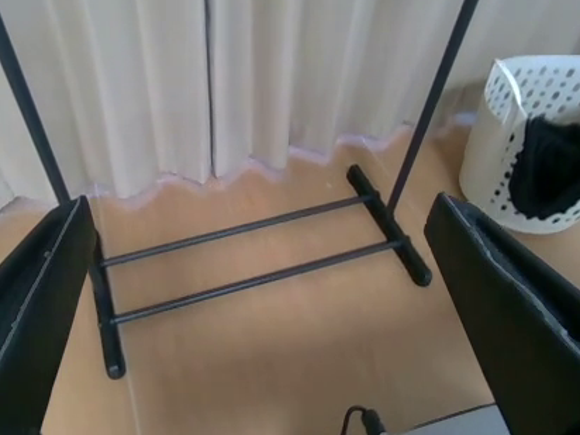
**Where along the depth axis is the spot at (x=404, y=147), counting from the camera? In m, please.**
Looks like 1.48 meters.

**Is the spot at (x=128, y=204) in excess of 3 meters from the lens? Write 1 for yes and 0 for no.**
0

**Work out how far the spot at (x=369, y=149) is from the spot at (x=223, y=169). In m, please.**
Close to 0.48 meters.

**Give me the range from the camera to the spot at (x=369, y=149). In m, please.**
About 1.46 meters from the camera.

